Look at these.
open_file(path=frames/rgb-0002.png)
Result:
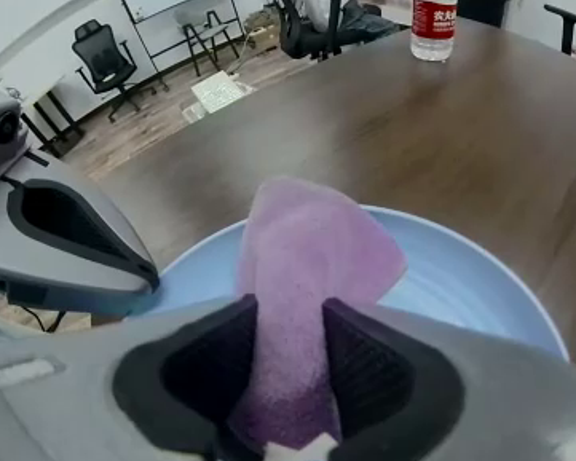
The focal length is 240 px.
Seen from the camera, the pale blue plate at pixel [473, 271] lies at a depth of 12 cm.
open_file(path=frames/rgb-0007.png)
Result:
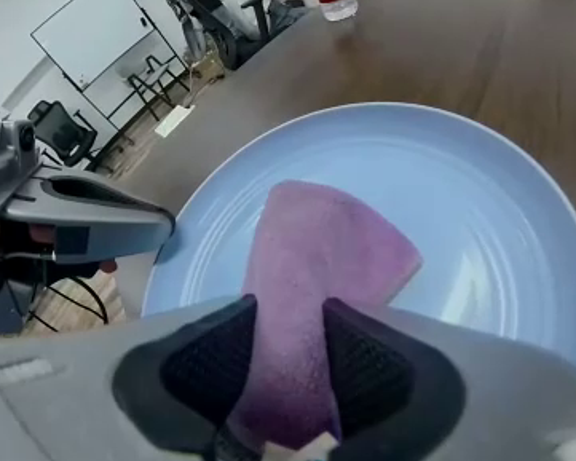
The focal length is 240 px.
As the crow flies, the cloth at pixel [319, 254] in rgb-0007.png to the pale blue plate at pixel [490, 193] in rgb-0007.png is 11 cm.
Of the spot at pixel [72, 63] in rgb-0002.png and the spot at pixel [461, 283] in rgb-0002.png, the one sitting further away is the spot at pixel [72, 63] in rgb-0002.png.
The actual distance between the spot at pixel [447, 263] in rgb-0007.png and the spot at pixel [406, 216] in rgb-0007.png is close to 4 cm.
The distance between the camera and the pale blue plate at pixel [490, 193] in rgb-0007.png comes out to 12 cm.
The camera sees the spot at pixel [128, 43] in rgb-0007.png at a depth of 207 cm.
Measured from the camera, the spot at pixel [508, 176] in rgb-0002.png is 16 cm away.
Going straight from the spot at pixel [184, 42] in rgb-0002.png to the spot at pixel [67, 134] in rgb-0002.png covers 209 cm.
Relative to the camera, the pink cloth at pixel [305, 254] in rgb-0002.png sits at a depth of 11 cm.
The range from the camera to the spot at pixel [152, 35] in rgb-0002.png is 208 cm.
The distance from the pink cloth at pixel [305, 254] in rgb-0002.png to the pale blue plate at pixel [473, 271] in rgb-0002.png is 9 cm.
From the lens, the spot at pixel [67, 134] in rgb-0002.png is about 245 cm away.
